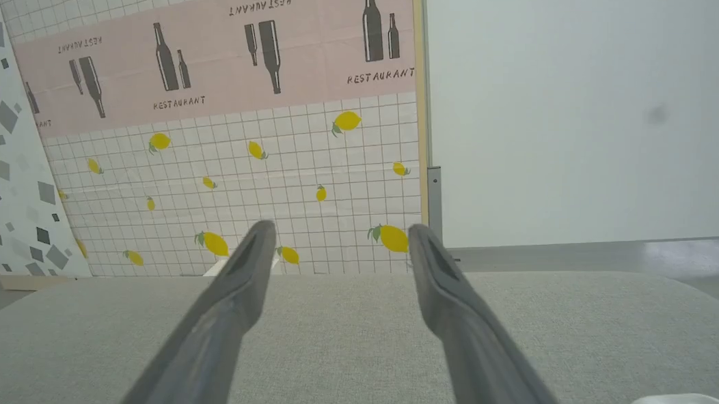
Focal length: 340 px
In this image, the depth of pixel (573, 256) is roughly 1.152 metres.
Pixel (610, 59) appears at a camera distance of 0.956 metres.
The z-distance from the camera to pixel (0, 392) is 0.316 metres.
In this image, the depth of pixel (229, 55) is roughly 0.905 metres.
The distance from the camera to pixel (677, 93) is 0.966 metres.
